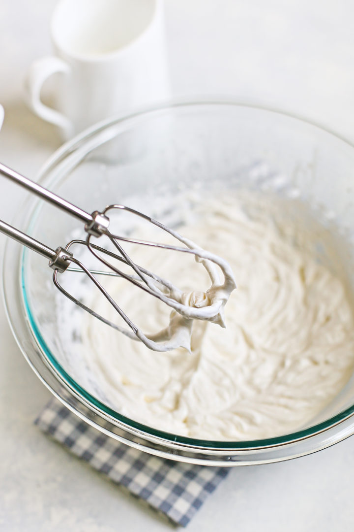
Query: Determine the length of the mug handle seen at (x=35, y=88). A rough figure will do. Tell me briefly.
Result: Maybe 66 mm.
